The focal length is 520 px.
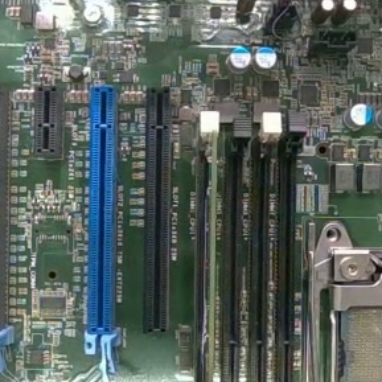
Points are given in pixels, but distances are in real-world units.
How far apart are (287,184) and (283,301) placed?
1.76 inches

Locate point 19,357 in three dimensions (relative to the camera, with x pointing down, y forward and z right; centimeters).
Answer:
(6.3, 19.4, -6.5)

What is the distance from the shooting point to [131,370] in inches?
7.69

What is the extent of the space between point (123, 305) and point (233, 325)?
0.042 meters

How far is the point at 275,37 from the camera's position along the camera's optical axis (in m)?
0.204

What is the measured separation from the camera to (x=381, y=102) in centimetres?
20.4

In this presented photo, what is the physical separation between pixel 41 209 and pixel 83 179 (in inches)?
0.78

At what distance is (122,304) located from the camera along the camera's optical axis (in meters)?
0.197

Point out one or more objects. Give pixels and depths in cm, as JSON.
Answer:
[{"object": "motherboard", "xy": [54, 287], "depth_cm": 19.6}, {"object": "ram", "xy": [211, 261], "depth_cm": 19.3}]

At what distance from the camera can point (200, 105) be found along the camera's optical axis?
0.202 meters

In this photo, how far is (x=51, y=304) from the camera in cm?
19.6

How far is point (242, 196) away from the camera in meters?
0.199

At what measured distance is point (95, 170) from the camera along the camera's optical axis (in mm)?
191

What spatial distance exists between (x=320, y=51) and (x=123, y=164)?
88 millimetres

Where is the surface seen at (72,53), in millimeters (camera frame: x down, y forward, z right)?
(-53, 201, -46)
